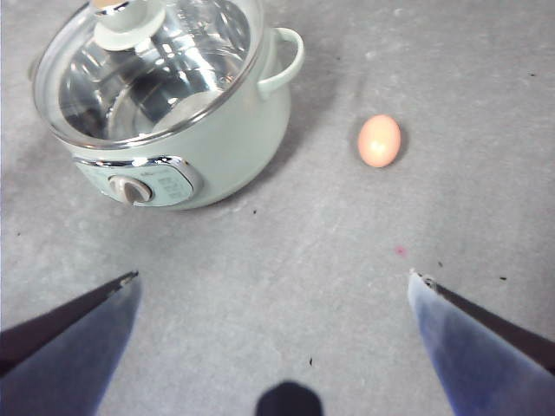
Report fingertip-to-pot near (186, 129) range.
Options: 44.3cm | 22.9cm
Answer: 22.9cm
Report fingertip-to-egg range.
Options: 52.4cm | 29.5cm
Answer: 29.5cm
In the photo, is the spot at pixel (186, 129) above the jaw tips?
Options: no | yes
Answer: yes
